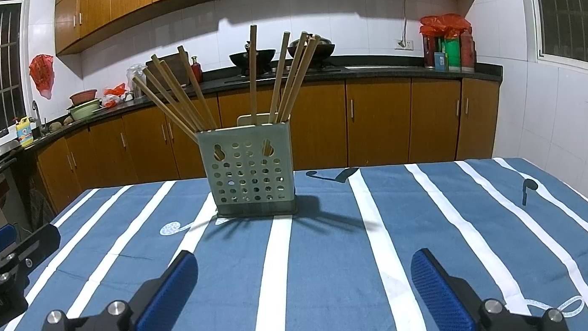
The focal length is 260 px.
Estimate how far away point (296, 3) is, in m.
1.700
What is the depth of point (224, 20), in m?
1.730
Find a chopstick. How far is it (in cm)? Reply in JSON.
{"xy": [275, 116], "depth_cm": 33.8}
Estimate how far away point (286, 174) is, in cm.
37.5
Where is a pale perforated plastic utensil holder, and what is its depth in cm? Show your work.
Position in the image: (251, 182)
Opposite edges: (242, 116), (251, 216)
Size in pixels = sqrt((251 - 242)^2 + (216 - 116)^2) = 100 px
Real size: about 15.9 cm
Depth = focal length * real size / size in pixels = 260 * 15.9 / 100 = 41.3 cm
